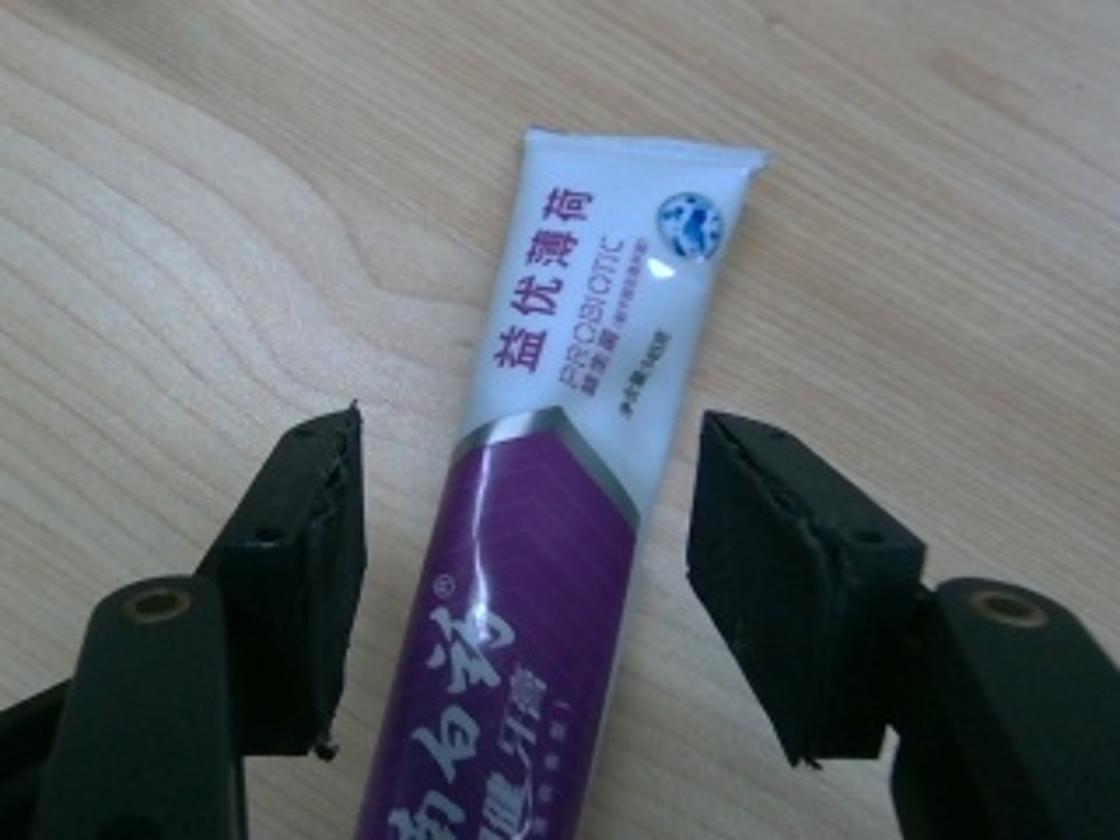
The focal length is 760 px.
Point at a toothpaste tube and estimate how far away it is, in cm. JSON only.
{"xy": [628, 201], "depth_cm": 13.5}
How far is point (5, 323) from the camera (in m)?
0.15
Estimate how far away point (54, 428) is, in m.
0.14
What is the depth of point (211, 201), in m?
0.15
